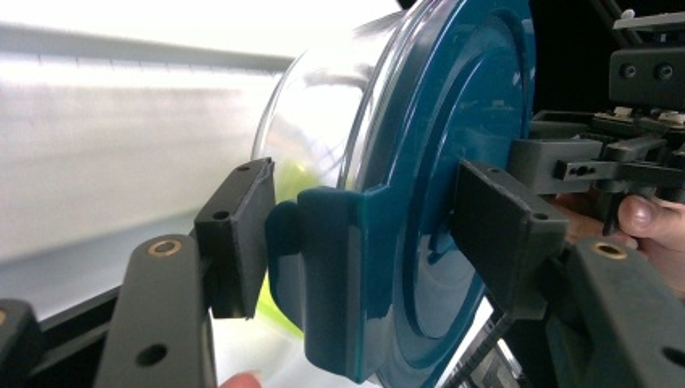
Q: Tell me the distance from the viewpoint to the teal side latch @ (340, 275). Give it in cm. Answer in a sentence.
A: In camera coordinates, the teal side latch @ (340, 275) has a depth of 8.9 centimeters.
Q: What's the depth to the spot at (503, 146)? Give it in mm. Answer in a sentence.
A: Relative to the camera, the spot at (503, 146) sits at a depth of 161 millimeters.
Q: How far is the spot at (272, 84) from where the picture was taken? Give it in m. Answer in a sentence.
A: From the lens, the spot at (272, 84) is about 0.447 meters away.
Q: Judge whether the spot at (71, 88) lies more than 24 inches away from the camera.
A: No
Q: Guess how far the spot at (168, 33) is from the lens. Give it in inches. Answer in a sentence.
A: The camera is separated from the spot at (168, 33) by 14.8 inches.
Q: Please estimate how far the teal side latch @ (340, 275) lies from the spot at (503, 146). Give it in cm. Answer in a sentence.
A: The estimated distance from the spot at (503, 146) to the teal side latch @ (340, 275) is 11.2 centimeters.
